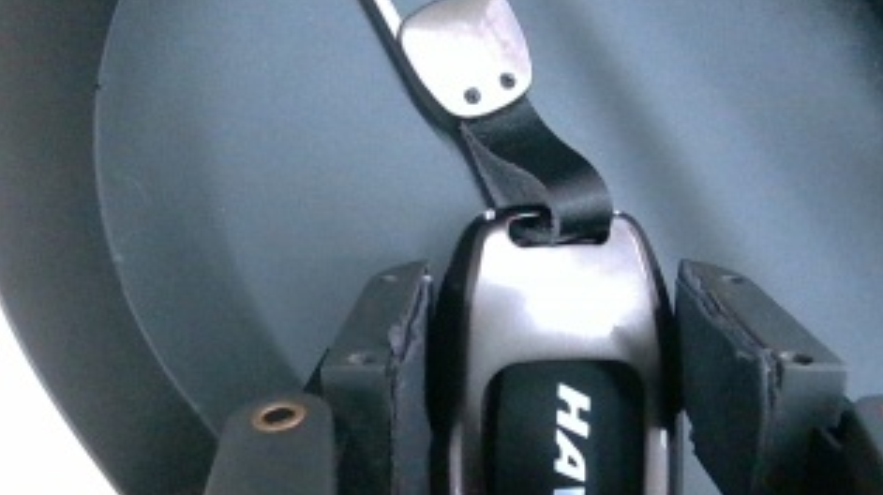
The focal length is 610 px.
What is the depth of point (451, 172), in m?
0.112
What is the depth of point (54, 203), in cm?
9.2
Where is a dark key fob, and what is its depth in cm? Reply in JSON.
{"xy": [549, 352], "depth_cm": 8.0}
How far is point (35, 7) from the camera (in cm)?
8.8
